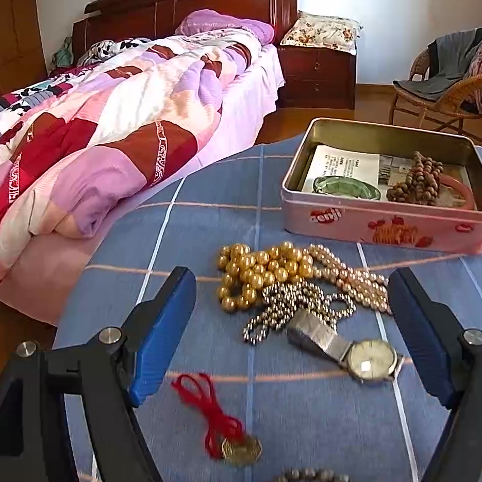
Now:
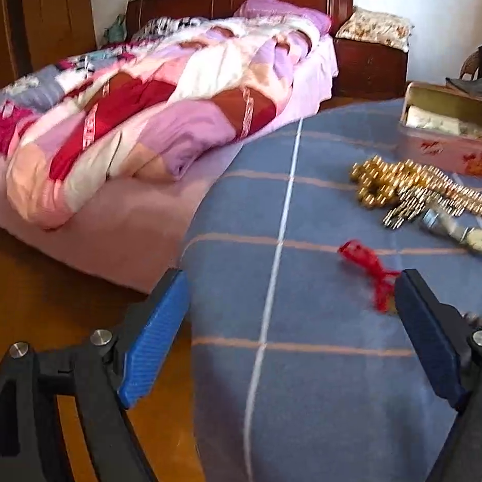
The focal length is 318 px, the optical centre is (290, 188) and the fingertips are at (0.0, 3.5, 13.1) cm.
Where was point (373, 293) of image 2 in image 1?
[207, 437]
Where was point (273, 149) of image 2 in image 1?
[142, 228]
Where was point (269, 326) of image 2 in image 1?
[97, 464]
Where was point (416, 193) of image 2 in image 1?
[286, 293]
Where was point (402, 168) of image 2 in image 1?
[276, 254]
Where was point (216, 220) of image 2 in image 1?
[70, 327]
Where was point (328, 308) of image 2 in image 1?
[157, 450]
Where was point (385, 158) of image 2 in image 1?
[261, 236]
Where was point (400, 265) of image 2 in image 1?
[250, 399]
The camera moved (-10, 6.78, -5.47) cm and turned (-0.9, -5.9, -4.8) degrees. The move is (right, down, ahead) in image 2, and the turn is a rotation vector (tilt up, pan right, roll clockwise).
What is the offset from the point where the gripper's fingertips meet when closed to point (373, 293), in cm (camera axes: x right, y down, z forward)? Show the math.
Same point in image 1: (207, 437)
Lens distortion: too large to triangulate
Depth ~ 19.9 cm
Right of the camera ~ 5.5 cm
Down from the camera ~ 7.0 cm
Offset = (right, down, depth) - fingertips = (5.5, 7.0, 19.9) - (0.0, 3.5, 13.1) = (5.5, 3.5, 6.8) cm
Between the fingers? no
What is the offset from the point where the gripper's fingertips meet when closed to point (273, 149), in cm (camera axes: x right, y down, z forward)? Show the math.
Same point in image 1: (142, 228)
Lens distortion: too large to triangulate
Depth ~ 35.3 cm
Right of the camera = (x - centre x) * depth / focal length = (273 - 290) * 35.3 / 318 = -1.9 cm
Down from the camera = (y - centre y) * depth / focal length = (149 - 188) * 35.3 / 318 = -4.3 cm
Offset = (right, down, depth) - fingertips = (-1.9, -4.3, 35.3) - (0.0, 3.5, 13.1) = (-1.9, -7.8, 22.2) cm
Between the fingers? no
